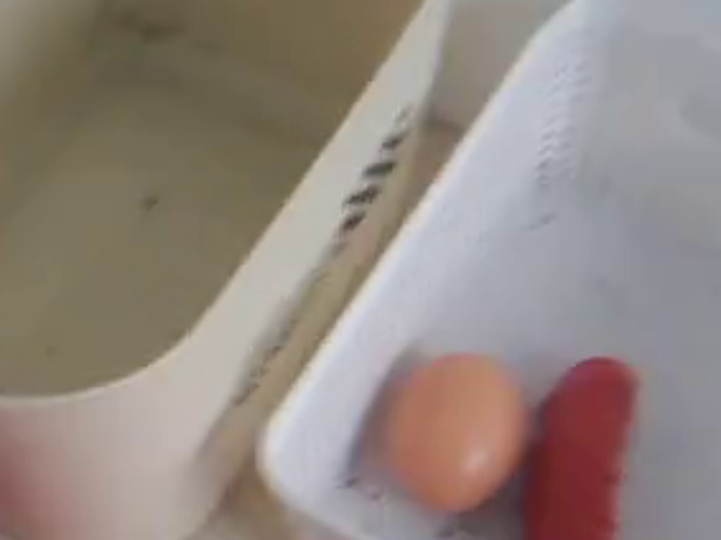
**Question:** With the gripper opened to 0.11 m, will the egg @ (452, 431) fit between the fingers? Return a boolean.
**Answer:** true

**Question:** depth of the egg @ (452, 431)
**Answer:** approx. 0.396 m

**Question:** Report the depth value at the red sausage @ (584, 492).
**Answer:** approx. 0.395 m

